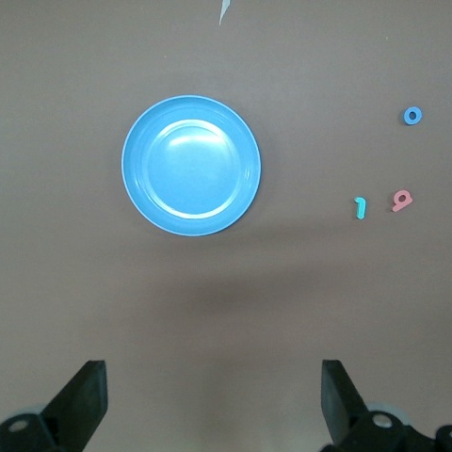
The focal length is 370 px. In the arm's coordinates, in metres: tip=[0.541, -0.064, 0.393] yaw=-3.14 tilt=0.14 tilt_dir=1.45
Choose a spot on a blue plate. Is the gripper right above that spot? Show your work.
Blue plate: at (190, 153)
Going straight down, the gripper lands at: (235, 213)
Gap right in the image ≈ -0.064 m
Gap up in the image ≈ 0.087 m
Image right, in the arm's axes = (cos(yaw), sin(yaw)) = (cos(-3.14), sin(-3.14)) = (-1.000, -0.002)
Image up, in the arm's axes = (-sin(yaw), cos(yaw)) = (0.002, -1.000)
Move = gap right · image right + gap up · image up = -0.064 · (-1.000, -0.002) + 0.087 · (0.002, -1.000) = (0.064, -0.087) m
Target = tip + move = (0.541, -0.064) + (0.064, -0.087) = (0.605, -0.151) m
Length of the move = √(0.064² + (-0.087)²) = 0.108 m
Lined up (within 0.02 m)? 0.108 ≥ 0.02, so no
